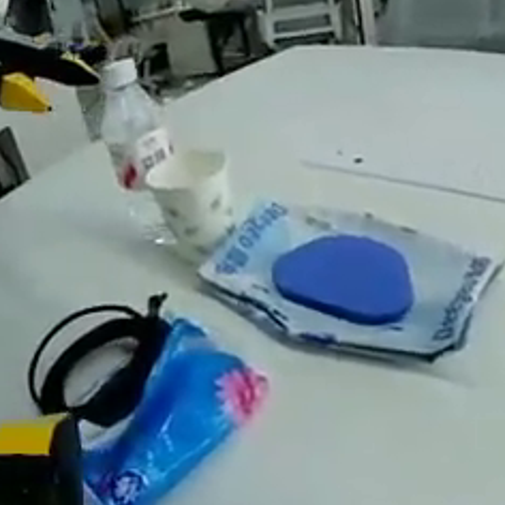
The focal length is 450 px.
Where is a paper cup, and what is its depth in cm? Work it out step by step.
Location: (208, 223)
Opposite edges: (165, 217), (228, 185)
Size in pixels = √((228 − 165)² + (217 − 185)²) = 71 px
True size ≈ 6.0 cm
Distance = focal length × true size ÷ size in pixels = 450 × 6.0 ÷ 71 = 38.0 cm
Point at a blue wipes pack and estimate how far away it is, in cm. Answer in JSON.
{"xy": [202, 394], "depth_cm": 24.8}
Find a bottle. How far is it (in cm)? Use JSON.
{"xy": [135, 138], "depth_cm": 38.1}
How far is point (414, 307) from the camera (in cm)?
30.4
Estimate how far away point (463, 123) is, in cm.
58.5
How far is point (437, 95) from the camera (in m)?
0.693
